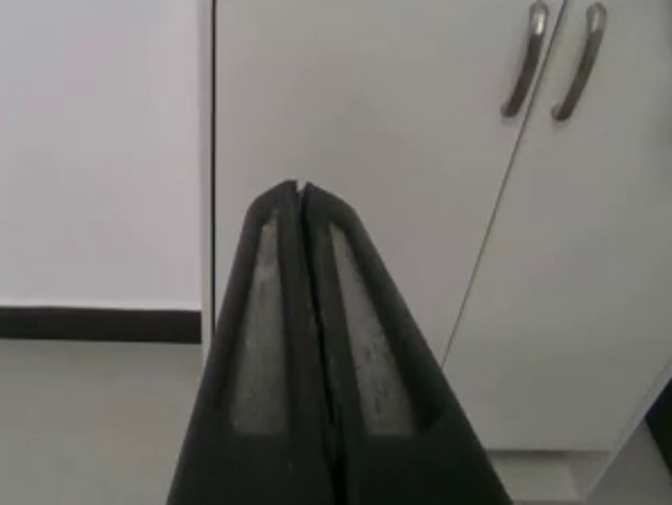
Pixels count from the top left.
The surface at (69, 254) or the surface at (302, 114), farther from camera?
The surface at (69, 254)
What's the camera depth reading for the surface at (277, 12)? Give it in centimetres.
Roughly 55.2 centimetres
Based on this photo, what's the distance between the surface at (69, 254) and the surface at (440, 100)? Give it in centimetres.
Roughly 70.4 centimetres
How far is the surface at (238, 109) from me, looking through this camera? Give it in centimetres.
Roughly 60.6 centimetres
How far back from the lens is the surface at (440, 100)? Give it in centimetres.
Roughly 63.4 centimetres
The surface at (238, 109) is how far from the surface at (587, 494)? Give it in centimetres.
Roughly 85.2 centimetres
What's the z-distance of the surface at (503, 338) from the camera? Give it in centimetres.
Roughly 88.2 centimetres
